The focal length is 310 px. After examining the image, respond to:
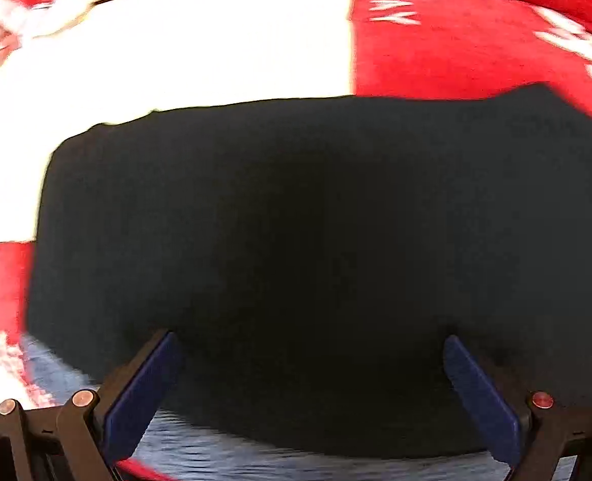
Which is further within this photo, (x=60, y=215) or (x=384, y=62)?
(x=384, y=62)

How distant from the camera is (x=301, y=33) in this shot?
0.217 metres

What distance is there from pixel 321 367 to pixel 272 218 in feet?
0.208

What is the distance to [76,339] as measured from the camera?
0.137 metres

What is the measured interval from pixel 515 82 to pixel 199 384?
0.270 metres

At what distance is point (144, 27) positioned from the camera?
0.848ft

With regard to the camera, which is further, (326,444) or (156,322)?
(156,322)

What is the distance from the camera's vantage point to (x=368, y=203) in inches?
4.87

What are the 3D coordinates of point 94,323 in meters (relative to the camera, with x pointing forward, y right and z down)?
(0.136, -0.106, 0.044)

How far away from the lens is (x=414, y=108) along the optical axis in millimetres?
131

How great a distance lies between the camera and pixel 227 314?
0.409 feet

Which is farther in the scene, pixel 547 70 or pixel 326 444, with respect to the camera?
pixel 547 70

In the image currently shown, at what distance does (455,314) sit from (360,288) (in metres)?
0.038

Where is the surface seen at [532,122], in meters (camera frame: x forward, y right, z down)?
(0.116, 0.118, -0.059)

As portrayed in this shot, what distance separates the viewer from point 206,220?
13.6 cm

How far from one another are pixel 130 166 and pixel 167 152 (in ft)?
0.083

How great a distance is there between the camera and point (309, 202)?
0.129m

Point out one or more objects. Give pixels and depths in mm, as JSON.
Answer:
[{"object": "dark pants", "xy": [308, 219], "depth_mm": 127}, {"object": "red blanket", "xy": [486, 61], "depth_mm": 176}]
